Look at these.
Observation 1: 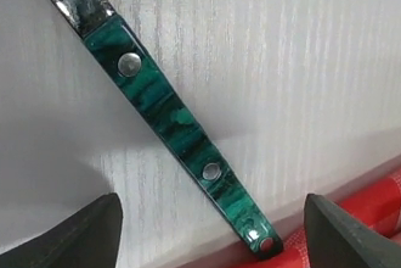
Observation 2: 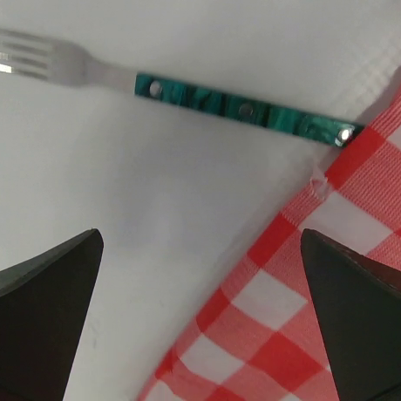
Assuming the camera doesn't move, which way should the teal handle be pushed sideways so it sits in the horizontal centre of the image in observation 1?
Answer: right
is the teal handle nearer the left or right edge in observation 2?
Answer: right
